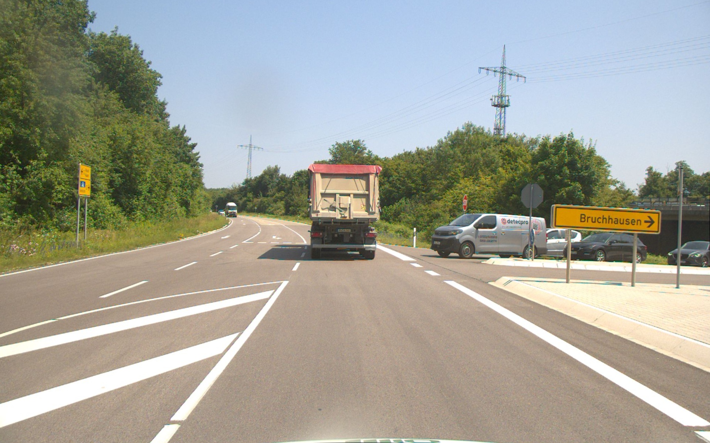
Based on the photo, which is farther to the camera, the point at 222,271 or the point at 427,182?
the point at 427,182

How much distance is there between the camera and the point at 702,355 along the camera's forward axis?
670 centimetres

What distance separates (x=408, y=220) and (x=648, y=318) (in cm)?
4748

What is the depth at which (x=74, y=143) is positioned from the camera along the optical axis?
30443 millimetres

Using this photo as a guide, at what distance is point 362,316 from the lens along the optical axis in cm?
934

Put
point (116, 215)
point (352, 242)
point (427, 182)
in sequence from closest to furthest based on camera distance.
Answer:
point (352, 242)
point (116, 215)
point (427, 182)

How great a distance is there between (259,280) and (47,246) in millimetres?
12617

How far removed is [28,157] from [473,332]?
24739 mm

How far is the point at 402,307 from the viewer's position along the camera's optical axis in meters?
10.3

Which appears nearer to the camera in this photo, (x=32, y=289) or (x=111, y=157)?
(x=32, y=289)

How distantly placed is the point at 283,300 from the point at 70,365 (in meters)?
5.13

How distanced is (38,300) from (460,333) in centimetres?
775

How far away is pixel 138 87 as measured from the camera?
216 feet

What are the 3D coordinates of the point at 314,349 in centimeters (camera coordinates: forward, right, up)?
(701, -54, -147)

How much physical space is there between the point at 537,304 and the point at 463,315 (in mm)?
1966

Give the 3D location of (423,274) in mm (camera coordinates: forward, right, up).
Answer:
(16526, 1744, -1488)

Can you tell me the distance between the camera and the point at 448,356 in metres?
6.70

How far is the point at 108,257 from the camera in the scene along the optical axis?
2255 cm

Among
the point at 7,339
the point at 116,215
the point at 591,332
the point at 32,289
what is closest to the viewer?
the point at 7,339

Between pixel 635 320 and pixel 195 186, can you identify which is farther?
pixel 195 186

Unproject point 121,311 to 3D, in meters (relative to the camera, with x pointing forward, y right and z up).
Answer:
(9.64, -3.86, -1.44)

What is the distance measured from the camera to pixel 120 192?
1697 inches

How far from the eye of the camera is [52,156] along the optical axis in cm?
2637
